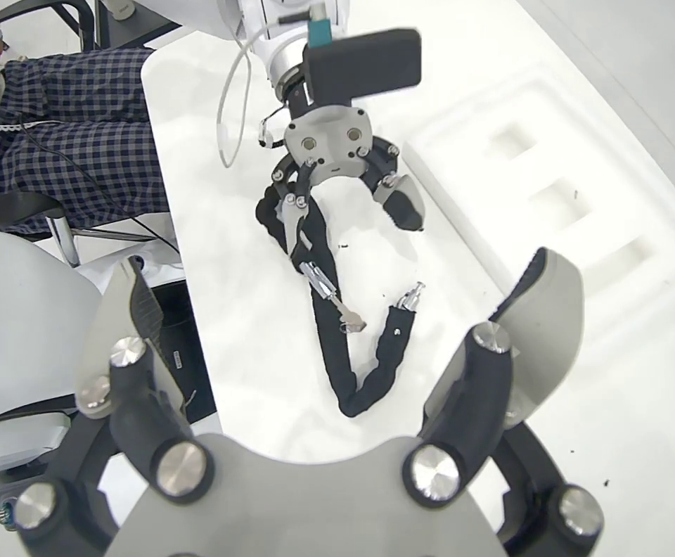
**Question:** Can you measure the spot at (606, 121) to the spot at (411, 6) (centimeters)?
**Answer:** 33.2 cm

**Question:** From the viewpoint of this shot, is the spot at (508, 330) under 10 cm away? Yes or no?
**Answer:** yes

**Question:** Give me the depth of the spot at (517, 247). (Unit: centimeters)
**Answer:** 37.2 cm

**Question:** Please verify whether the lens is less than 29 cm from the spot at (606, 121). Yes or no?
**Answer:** no

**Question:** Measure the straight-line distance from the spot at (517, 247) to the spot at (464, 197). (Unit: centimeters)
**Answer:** 8.1 cm

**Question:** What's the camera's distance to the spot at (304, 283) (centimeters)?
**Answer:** 42.2 cm

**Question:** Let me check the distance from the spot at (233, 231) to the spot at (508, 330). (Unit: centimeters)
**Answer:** 41.5 cm

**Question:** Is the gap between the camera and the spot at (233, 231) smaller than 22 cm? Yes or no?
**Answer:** no

